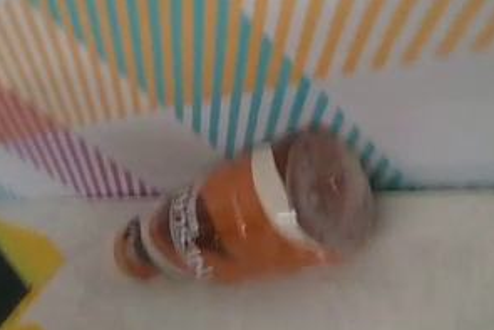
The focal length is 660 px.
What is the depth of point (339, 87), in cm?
25.2
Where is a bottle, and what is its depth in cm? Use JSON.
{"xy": [288, 208], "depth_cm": 25.5}
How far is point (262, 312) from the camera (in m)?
0.316
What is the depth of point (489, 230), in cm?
26.0
